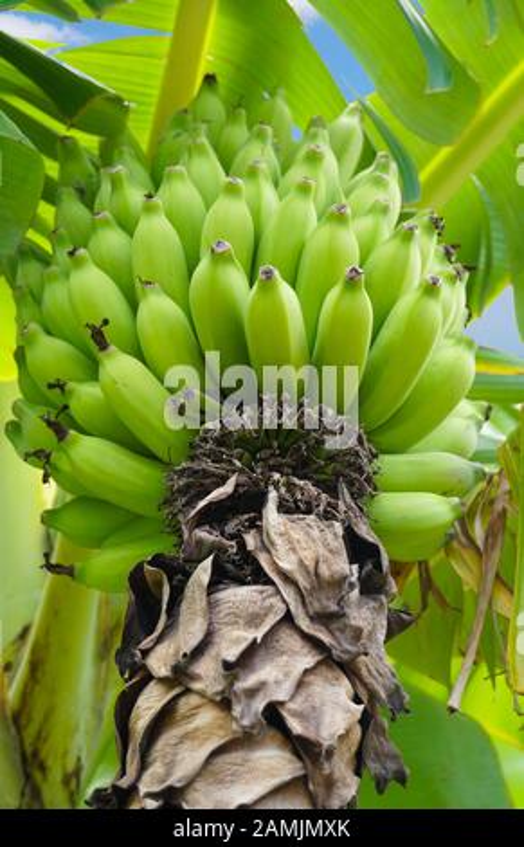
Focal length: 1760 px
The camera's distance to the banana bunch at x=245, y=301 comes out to 5 ft.
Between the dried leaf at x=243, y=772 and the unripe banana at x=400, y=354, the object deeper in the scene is the unripe banana.
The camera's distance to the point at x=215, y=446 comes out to 4 ft.
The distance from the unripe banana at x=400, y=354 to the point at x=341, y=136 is 1 ft.
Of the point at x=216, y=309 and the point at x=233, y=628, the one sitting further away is the point at x=216, y=309.
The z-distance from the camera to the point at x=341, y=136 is 5 ft.
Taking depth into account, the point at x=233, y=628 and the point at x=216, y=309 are 1 ft apart.
